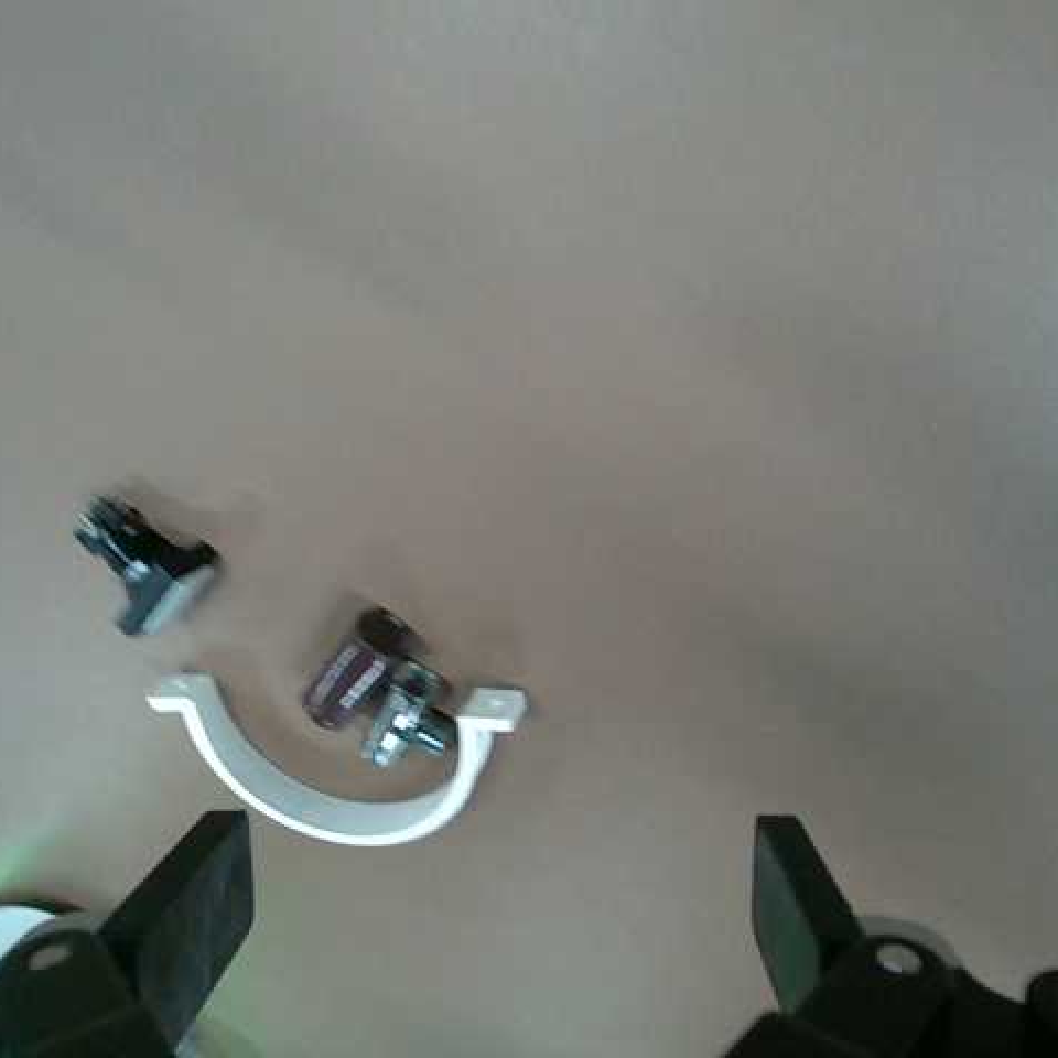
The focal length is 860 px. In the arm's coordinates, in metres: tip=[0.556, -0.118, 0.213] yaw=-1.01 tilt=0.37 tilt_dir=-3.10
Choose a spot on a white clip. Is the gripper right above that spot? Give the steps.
White clip: at (347, 823)
Going straight down, the gripper lands at: (628, 480)
Gap right in the picture ≈ -0.149 m
Gap up in the picture ≈ -0.202 m
Picture right, in the arm's axes = (cos(yaw), sin(yaw)) = (cos(-1.01), sin(-1.01)) = (0.532, -0.847)
Picture up, in the arm's axes = (-sin(yaw), cos(yaw)) = (0.847, 0.532)
Move = gap right · picture right + gap up · picture up = -0.149 · (0.532, -0.847) + (-0.202) · (0.847, 0.532) = (-0.250, 0.019) m
Target = tip + move = (0.556, -0.118) + (-0.250, 0.019) = (0.306, -0.099) m
Length of the move = √((-0.250)² + 0.019²) = 0.251 m
Lined up (within 0.02 m)? 0.251 ≥ 0.02, so no
